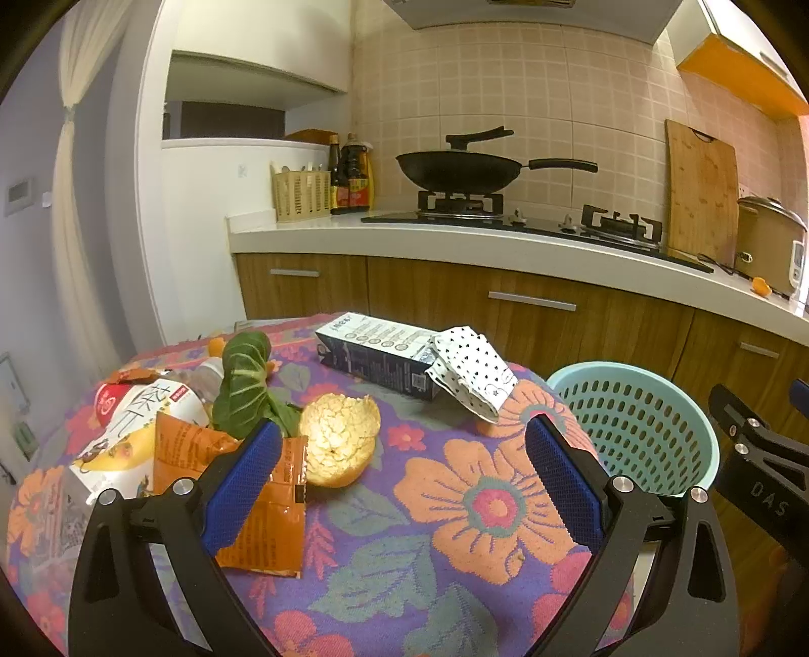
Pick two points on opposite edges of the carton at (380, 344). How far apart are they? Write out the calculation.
True size ≈ 6.5 cm
Edges: (371, 382), (387, 320)
Size in the image = √((387 − 371)² + (382 − 320)²) = 64 px
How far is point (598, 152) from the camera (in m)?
0.727
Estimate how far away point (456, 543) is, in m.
0.147
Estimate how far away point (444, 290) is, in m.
0.528
